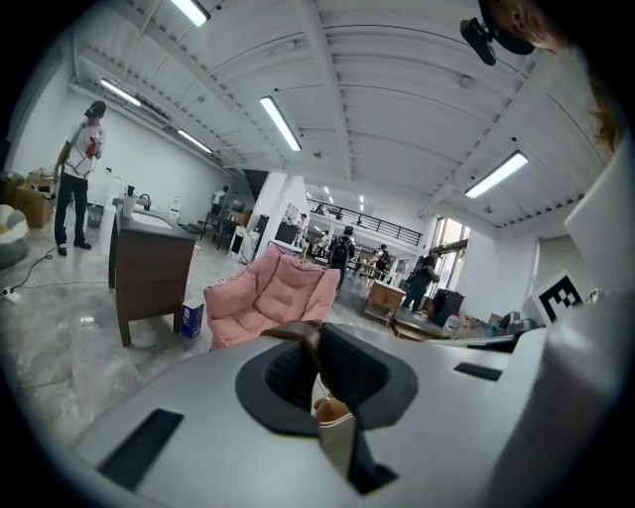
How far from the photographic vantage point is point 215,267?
2.39 meters

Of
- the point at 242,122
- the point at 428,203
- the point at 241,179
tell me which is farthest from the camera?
the point at 241,179

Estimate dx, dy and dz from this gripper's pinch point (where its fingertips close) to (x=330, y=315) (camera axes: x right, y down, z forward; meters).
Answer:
(0.204, 0.953, 2.203)

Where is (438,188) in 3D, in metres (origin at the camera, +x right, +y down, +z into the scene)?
(2.306, -1.251, 2.280)

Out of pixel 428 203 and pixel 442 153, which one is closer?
pixel 442 153

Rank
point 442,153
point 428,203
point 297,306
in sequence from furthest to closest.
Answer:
point 428,203
point 442,153
point 297,306

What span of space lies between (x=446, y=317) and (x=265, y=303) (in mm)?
3892

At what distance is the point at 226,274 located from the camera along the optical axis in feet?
7.59

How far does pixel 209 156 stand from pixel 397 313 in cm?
678.0

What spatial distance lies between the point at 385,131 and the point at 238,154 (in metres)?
4.19

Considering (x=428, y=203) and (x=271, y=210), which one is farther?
(x=271, y=210)

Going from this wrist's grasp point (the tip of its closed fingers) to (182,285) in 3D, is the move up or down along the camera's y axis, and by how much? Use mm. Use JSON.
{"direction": "down", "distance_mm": 160}

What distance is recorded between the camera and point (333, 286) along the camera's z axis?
102.0cm

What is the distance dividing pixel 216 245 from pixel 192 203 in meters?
1.74

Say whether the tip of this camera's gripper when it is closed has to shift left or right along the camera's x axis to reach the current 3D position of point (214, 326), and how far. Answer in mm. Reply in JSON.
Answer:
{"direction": "left", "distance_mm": 499}

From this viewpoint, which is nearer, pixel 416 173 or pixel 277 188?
pixel 416 173

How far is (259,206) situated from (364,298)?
3.63 meters

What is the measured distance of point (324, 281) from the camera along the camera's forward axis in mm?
1067

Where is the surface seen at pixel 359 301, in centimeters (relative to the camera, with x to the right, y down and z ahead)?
(91.1, 104.8, 310.3)

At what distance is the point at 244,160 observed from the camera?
3.96 meters

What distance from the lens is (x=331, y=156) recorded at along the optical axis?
2.77m

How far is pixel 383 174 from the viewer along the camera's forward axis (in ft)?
8.89

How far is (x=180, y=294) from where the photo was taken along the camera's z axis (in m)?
0.77

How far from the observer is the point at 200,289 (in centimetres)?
152.0

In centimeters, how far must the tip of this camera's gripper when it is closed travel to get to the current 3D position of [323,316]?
76.1

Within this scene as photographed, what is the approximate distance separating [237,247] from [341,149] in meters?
3.02

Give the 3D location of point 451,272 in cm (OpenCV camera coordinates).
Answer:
(459.1, 66.2, 409.0)
